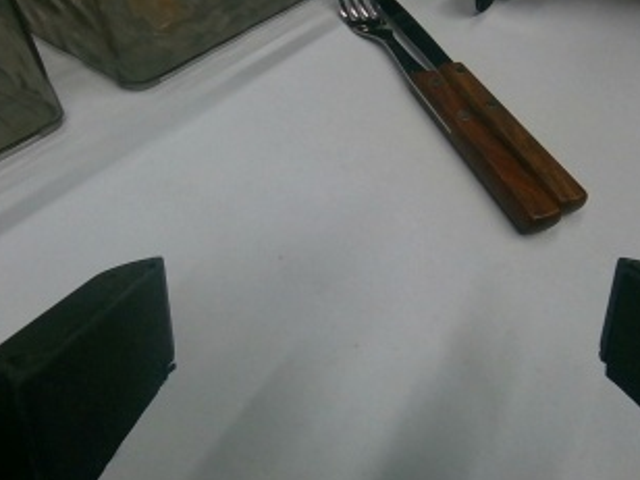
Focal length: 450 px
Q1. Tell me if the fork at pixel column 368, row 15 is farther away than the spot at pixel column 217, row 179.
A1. yep

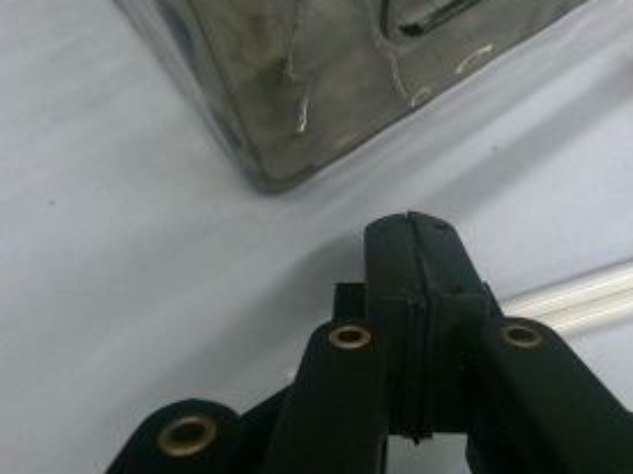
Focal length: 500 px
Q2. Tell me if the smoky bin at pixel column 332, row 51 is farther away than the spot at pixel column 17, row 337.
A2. nope

